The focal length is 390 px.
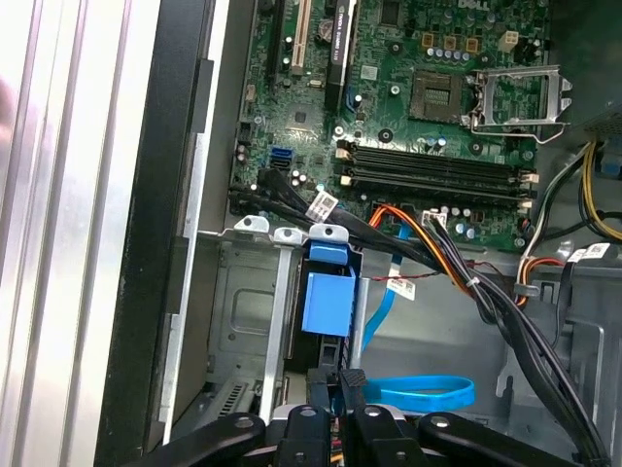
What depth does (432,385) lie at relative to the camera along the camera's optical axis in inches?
7.55

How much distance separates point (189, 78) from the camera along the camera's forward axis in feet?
0.513

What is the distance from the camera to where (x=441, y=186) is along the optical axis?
302 millimetres

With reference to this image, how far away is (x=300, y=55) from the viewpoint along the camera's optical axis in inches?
12.02

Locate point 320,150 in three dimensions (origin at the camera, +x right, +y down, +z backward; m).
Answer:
(0.009, -0.071, -0.314)

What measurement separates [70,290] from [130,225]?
22.6 cm

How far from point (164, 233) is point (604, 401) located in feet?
0.819

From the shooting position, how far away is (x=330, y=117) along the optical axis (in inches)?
12.43

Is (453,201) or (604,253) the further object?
(453,201)

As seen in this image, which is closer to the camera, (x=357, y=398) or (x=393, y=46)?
(x=357, y=398)

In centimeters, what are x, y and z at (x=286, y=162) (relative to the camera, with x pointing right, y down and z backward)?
(-1.8, -6.0, -30.8)

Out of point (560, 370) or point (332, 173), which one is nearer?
point (560, 370)

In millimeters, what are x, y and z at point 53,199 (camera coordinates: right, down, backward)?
(-222, -33, -332)

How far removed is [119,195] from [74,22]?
0.161m

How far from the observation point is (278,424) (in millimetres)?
112

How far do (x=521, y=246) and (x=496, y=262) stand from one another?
0.075 feet

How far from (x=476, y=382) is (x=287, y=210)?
0.728 feet

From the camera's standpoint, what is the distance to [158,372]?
0.511 ft

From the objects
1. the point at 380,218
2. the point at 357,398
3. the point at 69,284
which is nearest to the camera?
the point at 357,398

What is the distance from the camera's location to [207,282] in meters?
0.288

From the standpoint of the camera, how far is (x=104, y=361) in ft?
1.070

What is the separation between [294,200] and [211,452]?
17.5cm

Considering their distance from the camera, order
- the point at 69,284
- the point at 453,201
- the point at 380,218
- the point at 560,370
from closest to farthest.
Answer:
the point at 560,370, the point at 380,218, the point at 453,201, the point at 69,284
